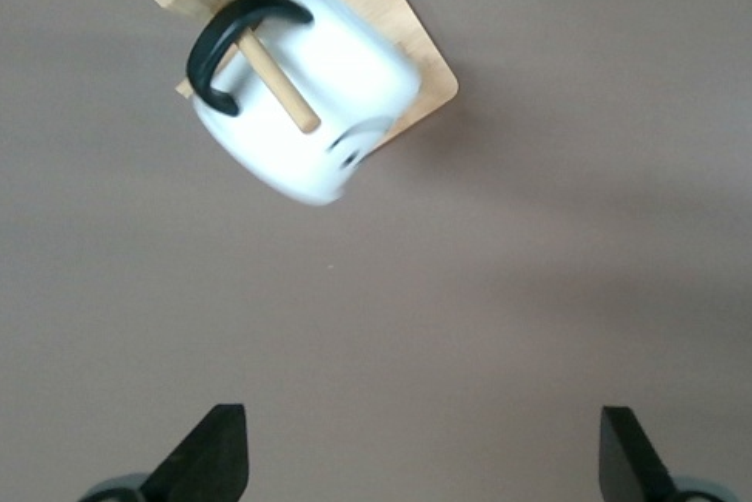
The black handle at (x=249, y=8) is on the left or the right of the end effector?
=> left
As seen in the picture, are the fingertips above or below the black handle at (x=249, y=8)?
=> below
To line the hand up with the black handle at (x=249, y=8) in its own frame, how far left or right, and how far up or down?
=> left by 85 millimeters, then up by 143 millimeters
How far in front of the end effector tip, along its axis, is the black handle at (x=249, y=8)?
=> 114 millimeters
